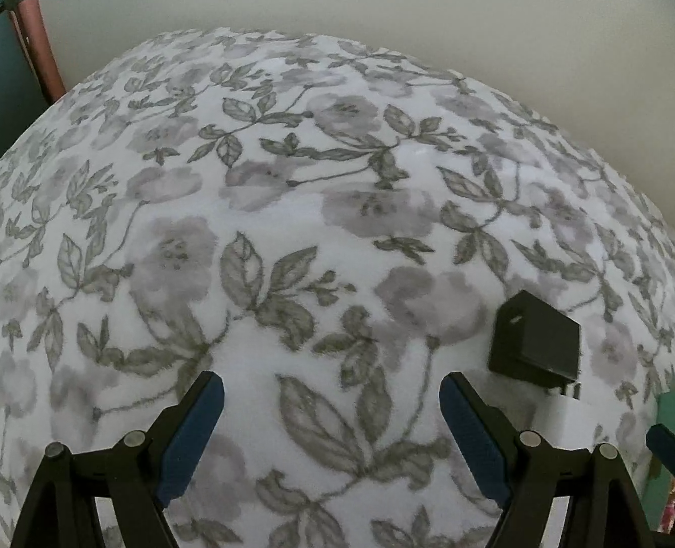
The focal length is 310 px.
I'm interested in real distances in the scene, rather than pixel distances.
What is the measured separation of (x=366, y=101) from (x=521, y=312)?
230 millimetres

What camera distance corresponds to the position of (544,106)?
305mm

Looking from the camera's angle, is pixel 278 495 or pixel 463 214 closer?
pixel 278 495

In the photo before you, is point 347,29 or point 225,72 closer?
point 225,72

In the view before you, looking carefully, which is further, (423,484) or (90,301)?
(90,301)

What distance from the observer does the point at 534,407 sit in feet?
0.468

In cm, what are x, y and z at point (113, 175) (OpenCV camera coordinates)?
(-19.1, -8.9, 20.6)

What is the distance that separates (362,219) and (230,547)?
0.202m

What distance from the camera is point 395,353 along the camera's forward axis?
0.154 meters

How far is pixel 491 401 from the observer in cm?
14.4

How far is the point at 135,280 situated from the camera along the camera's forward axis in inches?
6.40

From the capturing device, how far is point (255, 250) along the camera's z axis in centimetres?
17.6

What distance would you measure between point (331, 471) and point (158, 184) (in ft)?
0.731

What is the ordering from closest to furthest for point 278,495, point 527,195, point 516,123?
point 278,495
point 527,195
point 516,123

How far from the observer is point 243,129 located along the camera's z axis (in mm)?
232

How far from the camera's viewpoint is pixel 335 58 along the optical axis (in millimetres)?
309

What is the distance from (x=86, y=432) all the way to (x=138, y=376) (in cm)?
5.3

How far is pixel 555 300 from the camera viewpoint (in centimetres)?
17.5

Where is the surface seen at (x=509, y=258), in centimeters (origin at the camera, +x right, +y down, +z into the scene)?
(11.7, -1.2, 18.7)

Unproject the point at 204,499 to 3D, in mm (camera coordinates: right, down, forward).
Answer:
(-65, 110, 111)

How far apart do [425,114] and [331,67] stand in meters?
0.127

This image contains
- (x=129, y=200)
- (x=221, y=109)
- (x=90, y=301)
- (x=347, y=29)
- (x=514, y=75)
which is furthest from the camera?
(x=347, y=29)

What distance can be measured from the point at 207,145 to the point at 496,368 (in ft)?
0.847
